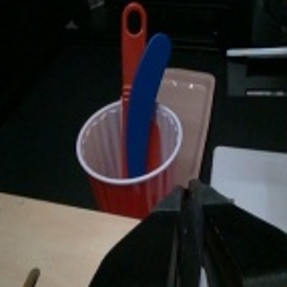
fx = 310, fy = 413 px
> How far is point 69,119 from where the picture was taken? A rough figure will do.
516 millimeters
> what depth is the red cup located at 117,195 at
A rough figure will do.
268 millimeters
> Does point 145,31 fall at a range of less than 100 millimeters from the camera? Reply YES or NO.
NO
